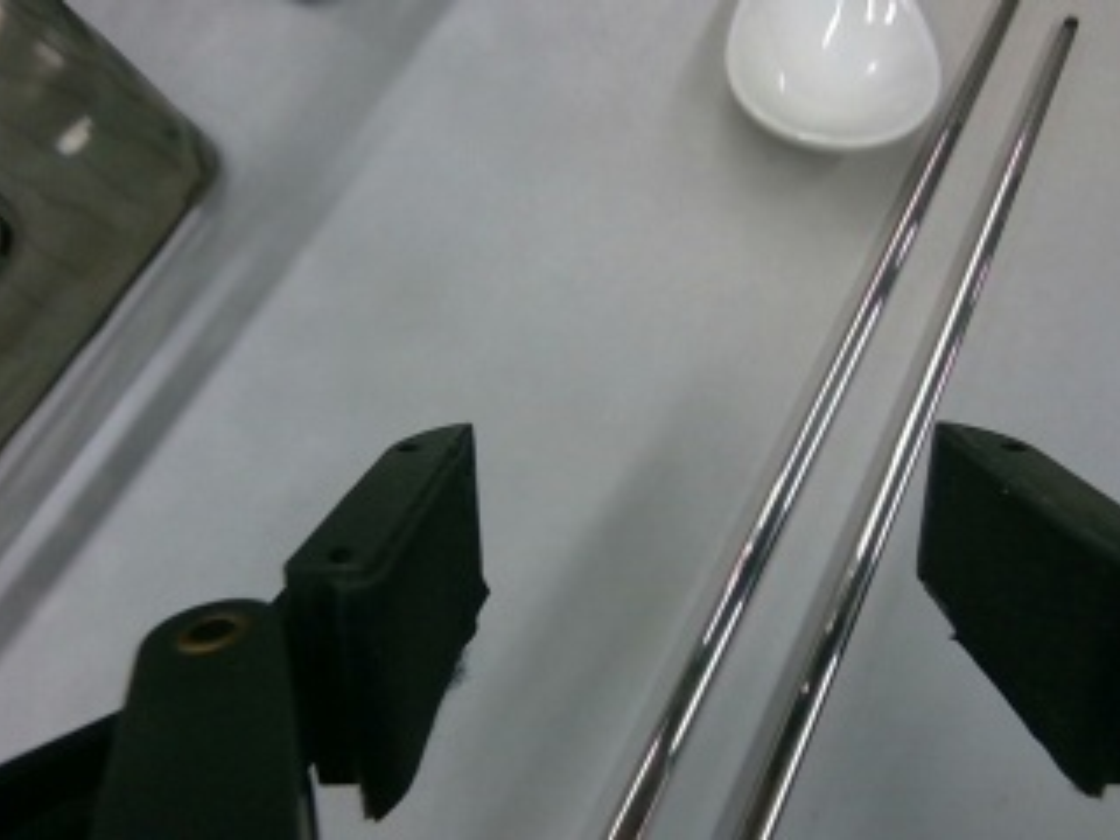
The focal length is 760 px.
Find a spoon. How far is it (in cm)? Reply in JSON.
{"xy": [834, 61], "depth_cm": 16.5}
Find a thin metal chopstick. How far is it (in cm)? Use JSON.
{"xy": [813, 687], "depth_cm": 14.8}
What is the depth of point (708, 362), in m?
0.16
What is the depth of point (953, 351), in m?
0.16
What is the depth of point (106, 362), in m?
0.16
